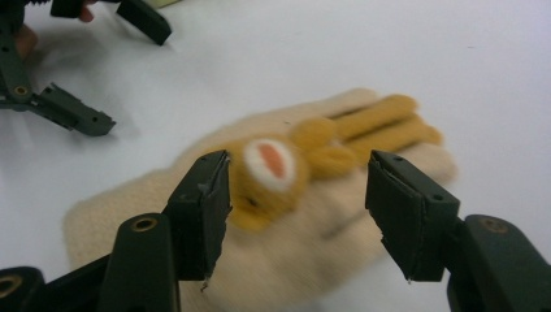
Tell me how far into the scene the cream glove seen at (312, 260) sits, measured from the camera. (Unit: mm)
142 mm

